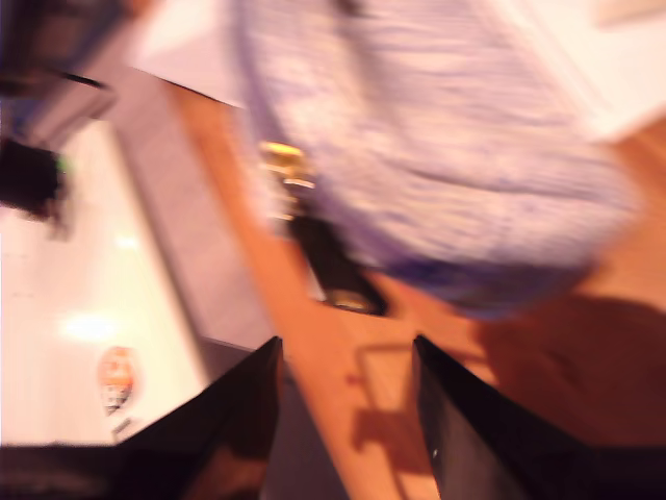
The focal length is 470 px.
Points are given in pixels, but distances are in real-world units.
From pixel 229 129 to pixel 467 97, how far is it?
0.21 metres

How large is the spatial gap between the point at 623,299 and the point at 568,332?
3.0 centimetres

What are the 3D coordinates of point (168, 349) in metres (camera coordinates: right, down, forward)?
(-0.128, 0.072, 0.351)

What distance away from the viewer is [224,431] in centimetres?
8.4

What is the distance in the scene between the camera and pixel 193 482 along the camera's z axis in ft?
0.24

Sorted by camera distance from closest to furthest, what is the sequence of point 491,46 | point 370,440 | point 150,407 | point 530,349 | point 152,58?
1. point 530,349
2. point 370,440
3. point 491,46
4. point 150,407
5. point 152,58

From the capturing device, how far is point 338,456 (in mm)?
280

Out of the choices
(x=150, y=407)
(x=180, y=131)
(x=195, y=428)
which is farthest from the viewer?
(x=180, y=131)

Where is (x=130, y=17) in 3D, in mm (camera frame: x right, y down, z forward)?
(-239, -268, 540)

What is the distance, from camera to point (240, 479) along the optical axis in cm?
9.5

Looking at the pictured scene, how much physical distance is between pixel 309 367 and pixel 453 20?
0.835 ft

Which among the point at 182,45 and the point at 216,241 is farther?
the point at 182,45

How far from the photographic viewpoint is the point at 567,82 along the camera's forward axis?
0.903 ft

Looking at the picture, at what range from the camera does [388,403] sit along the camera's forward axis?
0.898ft

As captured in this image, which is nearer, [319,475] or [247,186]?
[319,475]

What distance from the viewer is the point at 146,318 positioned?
1.220 feet

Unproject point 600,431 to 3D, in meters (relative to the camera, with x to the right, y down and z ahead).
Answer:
(0.122, 0.084, 0.222)

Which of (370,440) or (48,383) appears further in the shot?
(48,383)

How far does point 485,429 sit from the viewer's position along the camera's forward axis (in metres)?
0.08

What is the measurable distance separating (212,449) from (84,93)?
0.57 meters

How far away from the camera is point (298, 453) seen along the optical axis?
29.3cm

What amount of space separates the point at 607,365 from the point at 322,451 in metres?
0.17

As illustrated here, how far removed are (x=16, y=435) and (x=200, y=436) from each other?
1.452 feet
